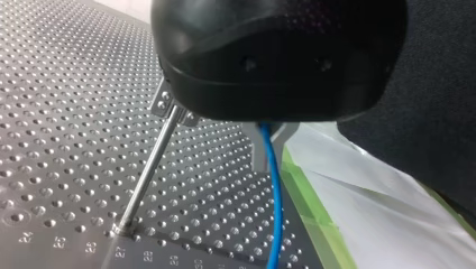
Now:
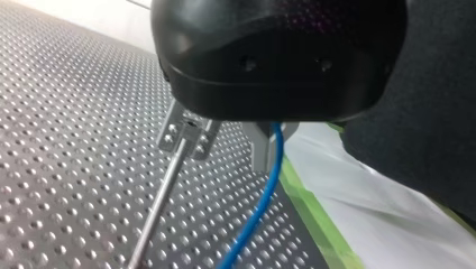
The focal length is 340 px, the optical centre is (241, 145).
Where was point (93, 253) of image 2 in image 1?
[87, 208]
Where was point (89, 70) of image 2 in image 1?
[89, 39]
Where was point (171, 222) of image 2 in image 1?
[162, 186]
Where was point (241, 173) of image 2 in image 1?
[233, 146]
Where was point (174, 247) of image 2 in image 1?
[164, 207]
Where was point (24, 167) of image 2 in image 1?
[24, 128]
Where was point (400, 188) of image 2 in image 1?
[389, 170]
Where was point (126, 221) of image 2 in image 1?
[119, 182]
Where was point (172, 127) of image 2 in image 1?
[164, 94]
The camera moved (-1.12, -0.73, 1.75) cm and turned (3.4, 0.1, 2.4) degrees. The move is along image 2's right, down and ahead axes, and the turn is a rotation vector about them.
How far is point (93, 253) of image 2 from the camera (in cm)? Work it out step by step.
Match in image 1: (87, 208)
Lens distortion: small
Corrected for the turn = (87, 208) rotated by (-3.4, -0.1, -2.4) degrees = (87, 236)
Parallax in y = 236 - 253 = -17 px
Pixels from centre = 236 - 145 = 91 px
Depth = (focal length × move down - pixels from centre × move ahead) / parallax = (340 × (-0.73) - 91 × 1.75) / (-17) = (-248.2 - 159.25) / (-17) = -407.45 / (-17) = 24.0 cm
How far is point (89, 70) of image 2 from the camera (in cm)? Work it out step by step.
Match in image 1: (89, 39)
Lens distortion: small
Corrected for the turn = (89, 39) rotated by (-3.4, -0.1, -2.4) degrees = (87, 67)
Parallax in y = 67 - 70 = -3 px, too small to triangulate
Estimated depth ≈ 53.8 cm
